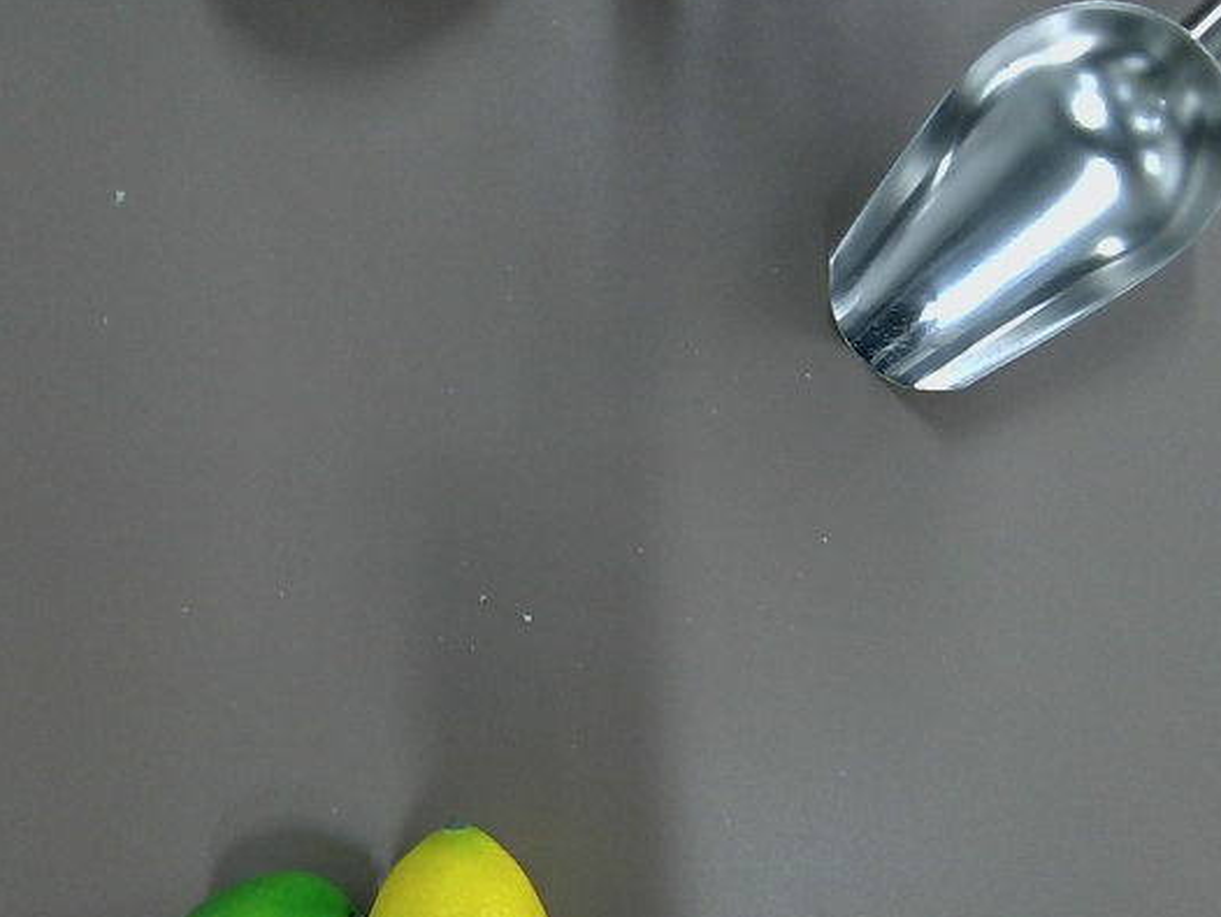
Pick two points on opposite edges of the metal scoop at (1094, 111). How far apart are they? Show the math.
Physical span: about 9.6 cm
Endpoints: (1027, 24), (1194, 241)
Apparent span = sqrt((1194 - 1027)^2 + (241 - 24)^2) = 274 px
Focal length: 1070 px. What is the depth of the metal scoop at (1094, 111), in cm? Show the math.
Distance = focal length * physical span / apparent span = 1070 * 9.6 / 274 = 37.5 cm
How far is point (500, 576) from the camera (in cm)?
42.3
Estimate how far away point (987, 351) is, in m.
0.388
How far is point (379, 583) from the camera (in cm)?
42.9
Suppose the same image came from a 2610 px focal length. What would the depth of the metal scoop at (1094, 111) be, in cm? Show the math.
Distance = focal length * physical span / apparent span = 2610 * 9.6 / 274 = 91.4 cm
